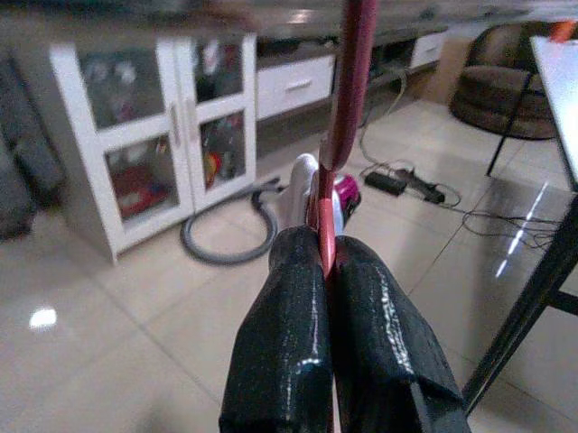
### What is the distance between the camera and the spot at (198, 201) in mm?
1353 millimeters.

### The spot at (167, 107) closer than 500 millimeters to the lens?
No.

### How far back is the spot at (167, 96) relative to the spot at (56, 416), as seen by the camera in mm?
263 millimeters.

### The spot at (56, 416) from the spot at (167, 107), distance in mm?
861 millimeters.

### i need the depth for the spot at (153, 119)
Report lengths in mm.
1107 millimeters.

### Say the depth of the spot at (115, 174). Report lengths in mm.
1165 millimeters.

